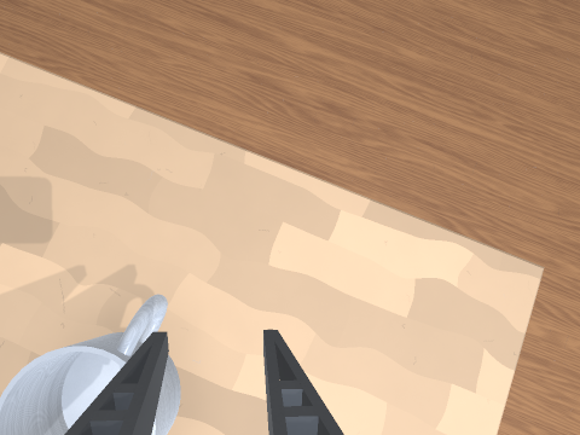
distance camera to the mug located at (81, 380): 290 millimeters
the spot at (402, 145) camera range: 1018 millimeters
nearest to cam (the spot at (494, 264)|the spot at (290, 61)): the spot at (494, 264)
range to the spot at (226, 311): 314 millimeters
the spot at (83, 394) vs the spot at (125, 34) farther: the spot at (125, 34)
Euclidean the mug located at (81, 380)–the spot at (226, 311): 116 millimeters
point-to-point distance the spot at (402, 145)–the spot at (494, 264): 716 millimeters
